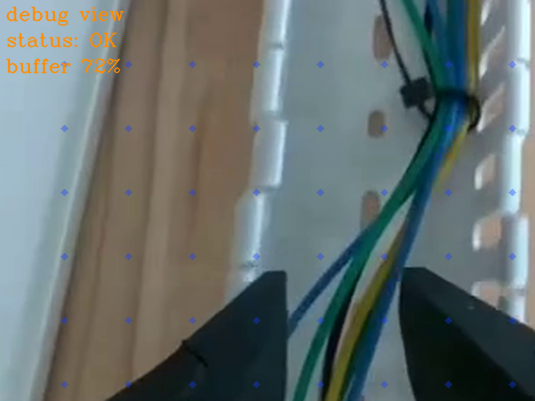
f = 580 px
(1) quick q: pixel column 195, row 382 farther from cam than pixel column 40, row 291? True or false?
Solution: False.
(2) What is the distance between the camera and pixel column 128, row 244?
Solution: Roughly 154 mm.
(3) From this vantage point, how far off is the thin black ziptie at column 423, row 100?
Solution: Roughly 151 mm.
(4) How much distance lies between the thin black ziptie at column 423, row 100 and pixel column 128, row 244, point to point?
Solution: Roughly 86 mm.
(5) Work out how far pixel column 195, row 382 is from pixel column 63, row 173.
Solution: Roughly 110 mm.
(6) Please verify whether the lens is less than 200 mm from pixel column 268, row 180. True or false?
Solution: True.
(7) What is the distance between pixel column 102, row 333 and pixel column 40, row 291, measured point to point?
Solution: Roughly 20 mm.
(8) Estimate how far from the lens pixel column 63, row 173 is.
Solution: Roughly 159 mm.
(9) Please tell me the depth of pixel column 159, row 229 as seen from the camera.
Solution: Roughly 154 mm.
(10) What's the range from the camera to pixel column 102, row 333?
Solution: Roughly 150 mm.
